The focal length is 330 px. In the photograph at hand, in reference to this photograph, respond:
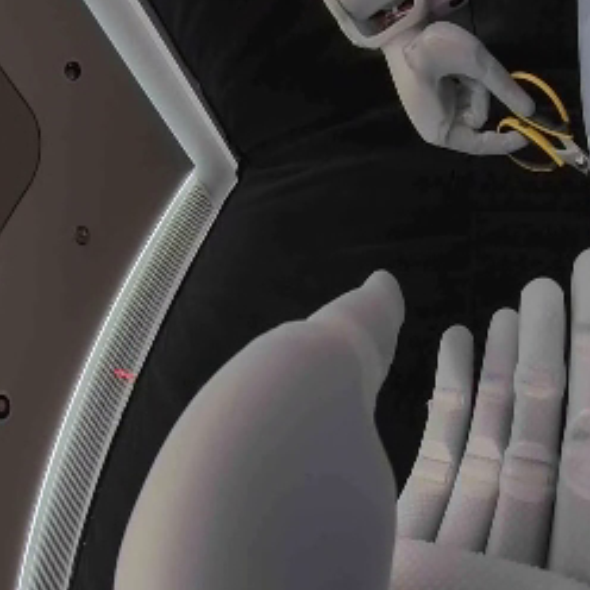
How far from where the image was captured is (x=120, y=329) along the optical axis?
4.146ft

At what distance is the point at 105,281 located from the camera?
1.237 metres

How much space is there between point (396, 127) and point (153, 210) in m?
1.055

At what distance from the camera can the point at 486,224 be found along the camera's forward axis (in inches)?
30.37

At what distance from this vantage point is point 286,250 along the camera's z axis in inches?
46.32

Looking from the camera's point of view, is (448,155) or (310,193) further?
(310,193)

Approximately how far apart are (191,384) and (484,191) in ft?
3.488

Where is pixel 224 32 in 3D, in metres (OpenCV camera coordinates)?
(-0.334, -0.919, 1.283)

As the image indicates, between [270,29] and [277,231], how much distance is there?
69.5 cm

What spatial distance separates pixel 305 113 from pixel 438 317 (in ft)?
3.521

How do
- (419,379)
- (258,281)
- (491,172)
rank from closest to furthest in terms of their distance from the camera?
1. (419,379)
2. (491,172)
3. (258,281)

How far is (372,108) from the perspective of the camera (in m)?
1.324

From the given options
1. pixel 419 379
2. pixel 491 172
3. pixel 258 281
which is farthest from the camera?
pixel 258 281

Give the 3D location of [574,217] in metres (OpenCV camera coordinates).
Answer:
(0.706, -0.204, 0.635)

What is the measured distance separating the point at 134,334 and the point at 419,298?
1143 mm

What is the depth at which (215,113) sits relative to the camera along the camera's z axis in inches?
62.08

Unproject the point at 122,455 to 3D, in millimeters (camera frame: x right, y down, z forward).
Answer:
(-695, 460, 1120)

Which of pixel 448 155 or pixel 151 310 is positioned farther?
pixel 151 310

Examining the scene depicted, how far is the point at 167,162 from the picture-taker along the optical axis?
1.439m

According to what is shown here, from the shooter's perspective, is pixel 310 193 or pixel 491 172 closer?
pixel 491 172

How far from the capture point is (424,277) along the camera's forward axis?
79.4 cm

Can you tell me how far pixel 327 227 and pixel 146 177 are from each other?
2.758 ft

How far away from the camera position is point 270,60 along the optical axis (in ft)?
4.359
